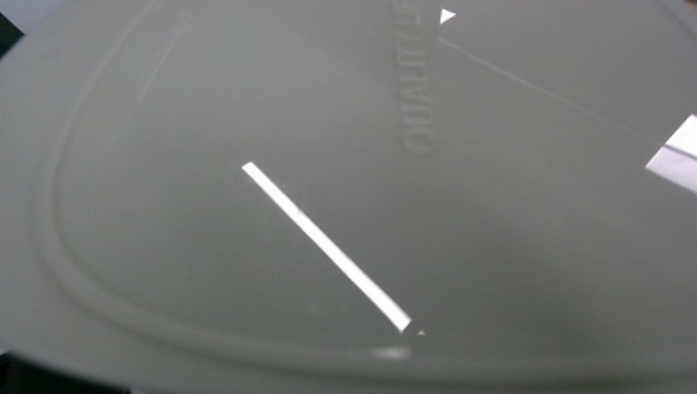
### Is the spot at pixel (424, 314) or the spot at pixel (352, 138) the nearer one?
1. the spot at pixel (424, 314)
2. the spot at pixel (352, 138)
1

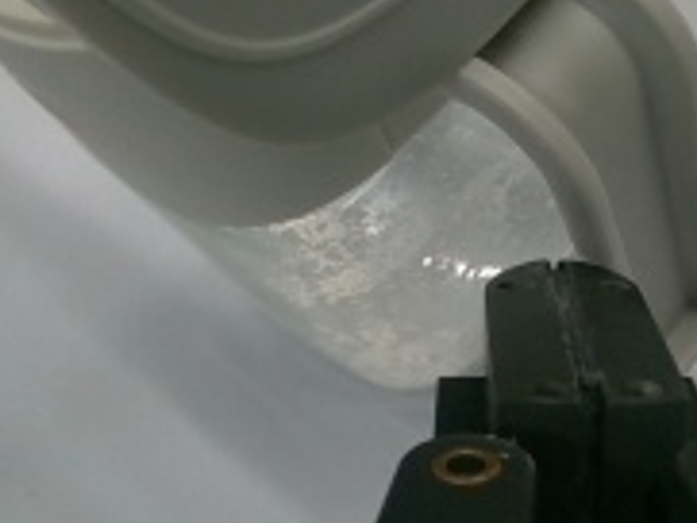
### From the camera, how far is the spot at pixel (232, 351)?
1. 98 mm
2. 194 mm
2

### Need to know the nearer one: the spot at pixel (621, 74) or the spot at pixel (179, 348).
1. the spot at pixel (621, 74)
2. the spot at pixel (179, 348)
1

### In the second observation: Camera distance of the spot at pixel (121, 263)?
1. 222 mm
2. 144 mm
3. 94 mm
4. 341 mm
1

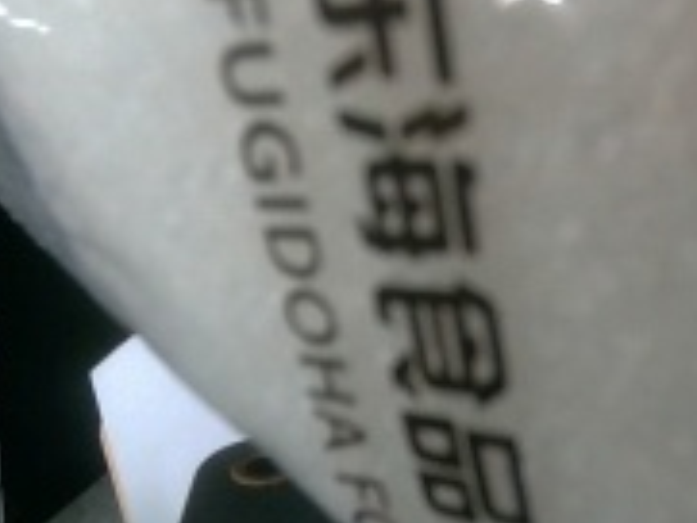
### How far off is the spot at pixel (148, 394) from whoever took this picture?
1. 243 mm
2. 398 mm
2

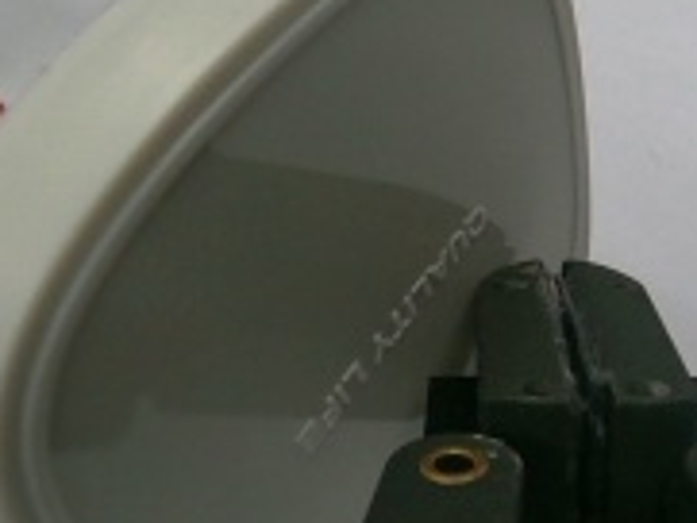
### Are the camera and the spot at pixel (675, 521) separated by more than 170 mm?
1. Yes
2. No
2

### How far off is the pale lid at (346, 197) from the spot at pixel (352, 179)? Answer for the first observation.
11 mm.

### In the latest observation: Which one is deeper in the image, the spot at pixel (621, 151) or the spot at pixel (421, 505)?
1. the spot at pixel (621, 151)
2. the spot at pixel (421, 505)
1

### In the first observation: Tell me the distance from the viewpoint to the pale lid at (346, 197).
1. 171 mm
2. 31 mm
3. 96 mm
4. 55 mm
1

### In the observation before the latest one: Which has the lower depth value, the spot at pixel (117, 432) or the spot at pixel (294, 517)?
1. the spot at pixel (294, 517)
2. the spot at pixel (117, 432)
1

